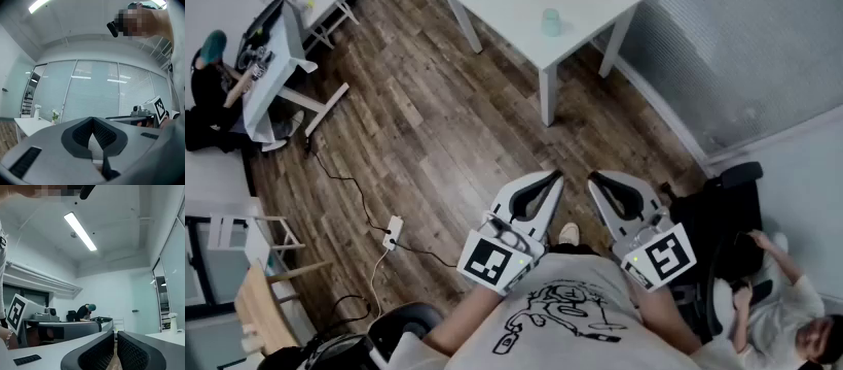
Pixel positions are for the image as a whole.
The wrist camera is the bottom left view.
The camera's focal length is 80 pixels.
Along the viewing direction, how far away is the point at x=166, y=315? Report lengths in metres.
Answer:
1.89
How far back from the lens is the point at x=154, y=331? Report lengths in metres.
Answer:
1.81
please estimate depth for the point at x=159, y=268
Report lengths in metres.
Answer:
2.20
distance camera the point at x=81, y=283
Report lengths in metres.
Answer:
3.63
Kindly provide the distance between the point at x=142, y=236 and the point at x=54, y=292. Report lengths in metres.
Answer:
3.60
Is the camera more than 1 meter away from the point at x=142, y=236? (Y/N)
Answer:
Y
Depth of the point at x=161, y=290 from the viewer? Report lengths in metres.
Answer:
2.16
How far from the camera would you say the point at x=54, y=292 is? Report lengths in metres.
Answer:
2.81
